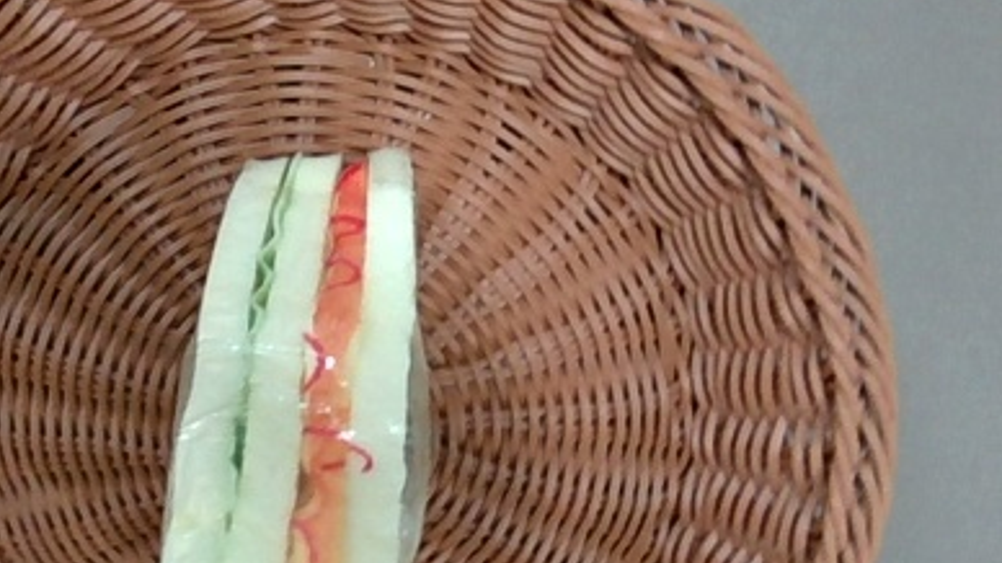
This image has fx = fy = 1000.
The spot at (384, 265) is 58 millimeters above the table.
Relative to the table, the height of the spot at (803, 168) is 55 millimeters.
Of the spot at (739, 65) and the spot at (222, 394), the spot at (739, 65) is lower.
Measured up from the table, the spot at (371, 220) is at 49 millimeters.
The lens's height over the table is 295 millimeters.
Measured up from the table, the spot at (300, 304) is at 65 millimeters.
